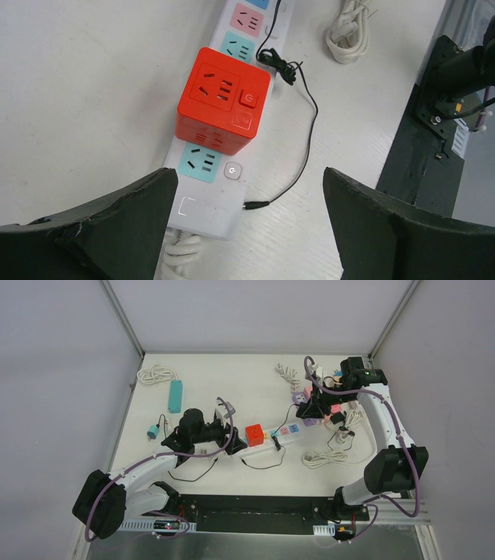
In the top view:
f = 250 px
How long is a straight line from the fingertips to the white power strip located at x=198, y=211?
around 0.088 m

